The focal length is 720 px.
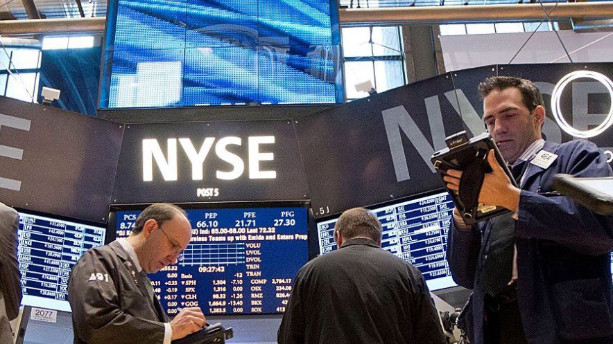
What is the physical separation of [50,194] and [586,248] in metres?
4.85

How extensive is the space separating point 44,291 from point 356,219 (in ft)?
11.3

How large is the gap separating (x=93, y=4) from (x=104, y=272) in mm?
8705

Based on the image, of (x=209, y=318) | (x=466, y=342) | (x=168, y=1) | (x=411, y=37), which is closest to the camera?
(x=466, y=342)

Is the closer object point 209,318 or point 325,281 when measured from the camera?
point 325,281

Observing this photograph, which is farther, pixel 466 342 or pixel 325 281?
pixel 466 342

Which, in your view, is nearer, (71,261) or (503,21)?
(71,261)

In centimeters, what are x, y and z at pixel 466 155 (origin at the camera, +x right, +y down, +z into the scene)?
(55, -6, 253)

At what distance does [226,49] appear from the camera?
23.0 ft

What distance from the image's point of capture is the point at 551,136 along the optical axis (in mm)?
6082

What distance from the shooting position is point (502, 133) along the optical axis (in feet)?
9.66

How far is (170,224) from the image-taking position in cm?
336

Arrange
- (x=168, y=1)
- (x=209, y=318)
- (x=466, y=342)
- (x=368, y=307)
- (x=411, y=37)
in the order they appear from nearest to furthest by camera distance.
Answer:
1. (x=368, y=307)
2. (x=466, y=342)
3. (x=209, y=318)
4. (x=168, y=1)
5. (x=411, y=37)

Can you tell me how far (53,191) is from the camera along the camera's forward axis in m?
6.15

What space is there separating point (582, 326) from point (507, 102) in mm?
961

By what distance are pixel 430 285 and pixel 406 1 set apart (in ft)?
20.2

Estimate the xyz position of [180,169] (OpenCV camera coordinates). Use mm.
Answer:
(-1141, -26, 6473)

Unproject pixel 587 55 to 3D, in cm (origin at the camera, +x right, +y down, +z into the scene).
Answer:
(355, -147, 945)

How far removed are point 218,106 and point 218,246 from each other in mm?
1380

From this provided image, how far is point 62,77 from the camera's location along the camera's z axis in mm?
12481

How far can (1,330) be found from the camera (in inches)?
105

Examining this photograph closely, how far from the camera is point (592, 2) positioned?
30.7 ft

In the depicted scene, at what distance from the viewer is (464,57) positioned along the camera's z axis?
9238mm
